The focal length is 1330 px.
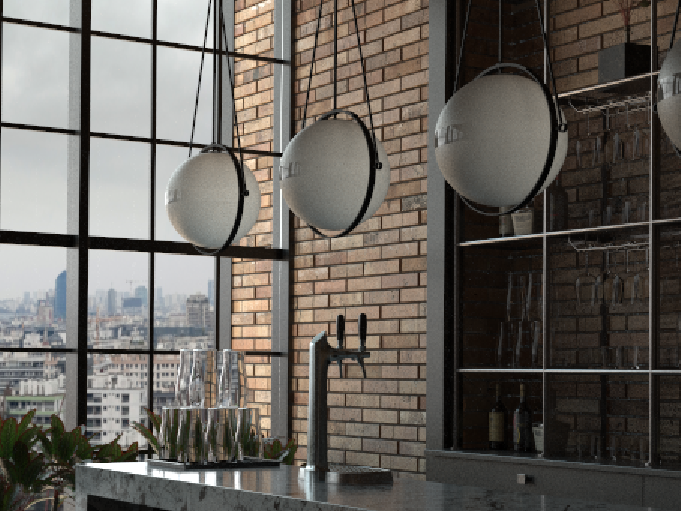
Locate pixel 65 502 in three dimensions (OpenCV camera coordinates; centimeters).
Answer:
(-134, 121, 634)

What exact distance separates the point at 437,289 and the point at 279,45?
1.88m

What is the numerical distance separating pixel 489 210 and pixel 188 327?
166 cm

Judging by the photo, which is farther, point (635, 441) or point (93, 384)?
point (93, 384)

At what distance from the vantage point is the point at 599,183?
235 inches

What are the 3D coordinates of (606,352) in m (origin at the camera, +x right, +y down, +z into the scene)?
(1.07, 0.40, 5.47)

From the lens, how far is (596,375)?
589 cm

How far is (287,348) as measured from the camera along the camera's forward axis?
708 cm

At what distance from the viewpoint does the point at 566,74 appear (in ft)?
20.2

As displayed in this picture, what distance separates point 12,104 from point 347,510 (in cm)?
363

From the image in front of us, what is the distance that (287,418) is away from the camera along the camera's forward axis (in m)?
7.05

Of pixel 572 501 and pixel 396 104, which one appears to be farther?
pixel 396 104

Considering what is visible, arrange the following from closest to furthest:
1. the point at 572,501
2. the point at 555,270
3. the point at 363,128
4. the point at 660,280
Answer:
the point at 572,501 → the point at 363,128 → the point at 660,280 → the point at 555,270

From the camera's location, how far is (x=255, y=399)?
7030 millimetres

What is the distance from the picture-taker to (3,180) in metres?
6.28

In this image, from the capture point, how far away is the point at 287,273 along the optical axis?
23.4 ft

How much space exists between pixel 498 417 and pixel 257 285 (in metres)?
1.66

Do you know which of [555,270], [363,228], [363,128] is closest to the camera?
[363,128]

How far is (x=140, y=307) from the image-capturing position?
666 centimetres

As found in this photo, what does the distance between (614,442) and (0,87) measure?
3.25 meters

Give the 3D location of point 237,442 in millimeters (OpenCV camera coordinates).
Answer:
(-369, 676, 4754)

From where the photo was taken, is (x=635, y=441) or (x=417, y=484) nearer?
(x=417, y=484)

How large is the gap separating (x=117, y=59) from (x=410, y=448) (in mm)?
2423
